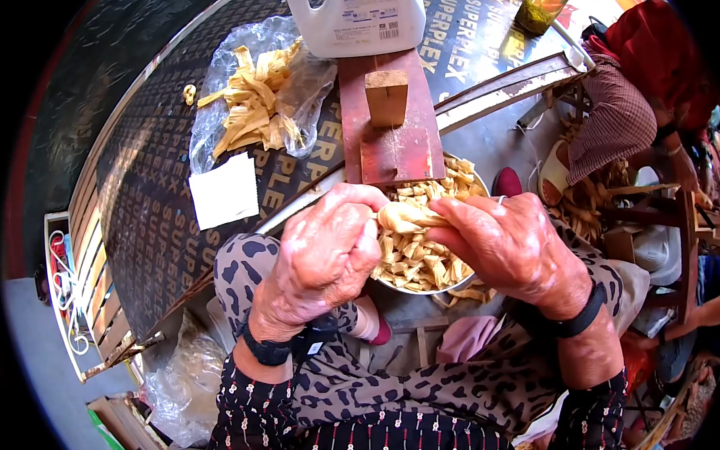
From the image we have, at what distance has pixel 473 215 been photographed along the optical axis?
135 mm

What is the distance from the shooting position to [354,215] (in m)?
0.15

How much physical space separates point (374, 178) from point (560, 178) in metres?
0.68

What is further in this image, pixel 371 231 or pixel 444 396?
pixel 444 396

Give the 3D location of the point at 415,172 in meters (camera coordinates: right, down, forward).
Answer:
(0.063, -0.061, 0.269)

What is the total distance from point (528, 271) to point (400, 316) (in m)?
0.61

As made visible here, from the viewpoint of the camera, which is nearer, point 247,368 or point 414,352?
point 247,368

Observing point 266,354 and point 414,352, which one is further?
point 414,352

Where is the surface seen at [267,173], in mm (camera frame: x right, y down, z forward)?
(-129, -72, 319)

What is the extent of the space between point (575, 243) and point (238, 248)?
464 mm

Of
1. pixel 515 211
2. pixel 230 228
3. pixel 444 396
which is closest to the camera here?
pixel 515 211

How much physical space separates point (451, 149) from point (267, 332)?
0.67 meters

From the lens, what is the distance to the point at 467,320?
0.58m

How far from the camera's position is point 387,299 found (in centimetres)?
65.8

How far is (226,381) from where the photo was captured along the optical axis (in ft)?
0.72

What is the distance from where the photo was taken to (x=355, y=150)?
28.9cm

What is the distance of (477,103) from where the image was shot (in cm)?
29.4

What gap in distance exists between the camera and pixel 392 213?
0.538ft

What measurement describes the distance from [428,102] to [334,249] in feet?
0.80

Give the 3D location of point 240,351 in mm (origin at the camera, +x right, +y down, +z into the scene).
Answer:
(-131, 133, 213)

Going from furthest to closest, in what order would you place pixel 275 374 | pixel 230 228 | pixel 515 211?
pixel 230 228 > pixel 275 374 > pixel 515 211

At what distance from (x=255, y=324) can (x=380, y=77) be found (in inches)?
9.75

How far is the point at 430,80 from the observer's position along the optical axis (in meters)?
0.29
